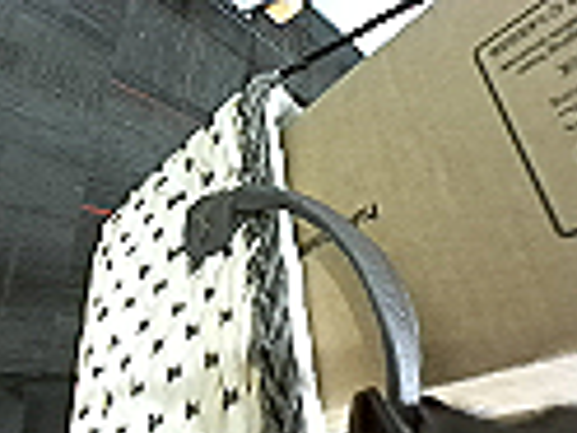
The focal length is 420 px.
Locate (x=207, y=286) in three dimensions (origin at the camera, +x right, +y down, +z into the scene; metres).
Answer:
(-0.039, 0.034, 0.203)

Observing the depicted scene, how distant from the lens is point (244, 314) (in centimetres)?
17.8

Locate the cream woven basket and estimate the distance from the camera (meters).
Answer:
(169, 309), 0.219 meters

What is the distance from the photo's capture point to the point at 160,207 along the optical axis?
25.8cm

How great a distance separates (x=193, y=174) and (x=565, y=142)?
0.601 ft

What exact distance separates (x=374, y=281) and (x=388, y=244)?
0.139 feet

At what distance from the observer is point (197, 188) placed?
9.28 inches

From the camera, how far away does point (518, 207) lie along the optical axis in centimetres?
13.4

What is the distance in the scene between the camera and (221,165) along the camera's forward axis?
0.227 m

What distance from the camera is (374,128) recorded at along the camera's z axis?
188 millimetres

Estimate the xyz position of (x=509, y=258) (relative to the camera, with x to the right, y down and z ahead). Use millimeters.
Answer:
(73, 14, 133)

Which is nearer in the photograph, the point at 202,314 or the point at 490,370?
the point at 490,370

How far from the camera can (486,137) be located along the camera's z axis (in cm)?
14.8

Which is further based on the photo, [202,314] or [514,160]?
[202,314]

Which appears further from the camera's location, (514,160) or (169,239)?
(169,239)

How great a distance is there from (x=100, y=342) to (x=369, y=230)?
0.605 ft

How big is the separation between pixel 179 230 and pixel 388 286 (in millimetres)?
140

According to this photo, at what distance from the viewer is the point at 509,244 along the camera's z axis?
0.440 feet

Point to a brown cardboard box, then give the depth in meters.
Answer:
(486, 202), 0.143 meters
